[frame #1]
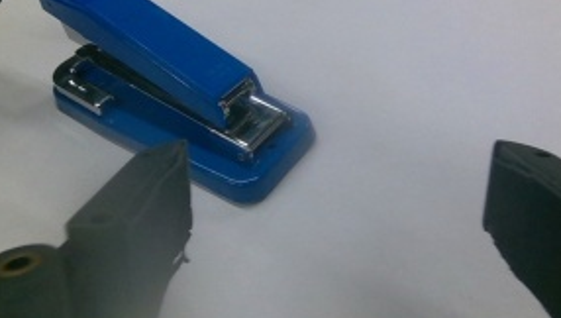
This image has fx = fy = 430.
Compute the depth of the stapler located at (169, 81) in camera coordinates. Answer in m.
0.167
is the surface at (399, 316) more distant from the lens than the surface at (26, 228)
no
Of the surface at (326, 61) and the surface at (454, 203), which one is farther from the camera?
surface at (326, 61)
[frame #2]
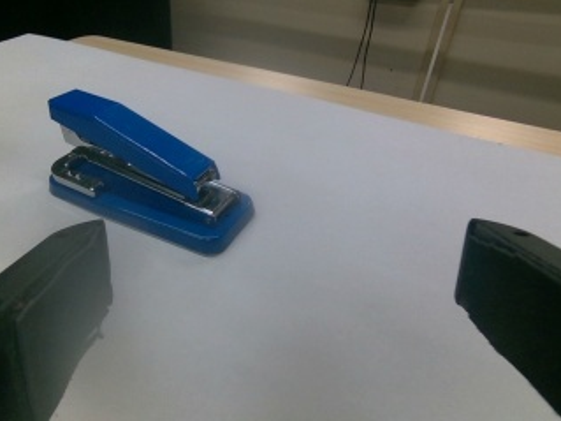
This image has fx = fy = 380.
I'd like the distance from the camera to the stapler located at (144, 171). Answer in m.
0.211
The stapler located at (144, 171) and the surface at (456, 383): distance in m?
0.182
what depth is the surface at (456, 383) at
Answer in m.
0.162
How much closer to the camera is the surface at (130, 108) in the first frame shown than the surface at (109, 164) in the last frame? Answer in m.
0.032
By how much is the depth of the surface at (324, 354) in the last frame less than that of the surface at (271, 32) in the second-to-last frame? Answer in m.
0.082
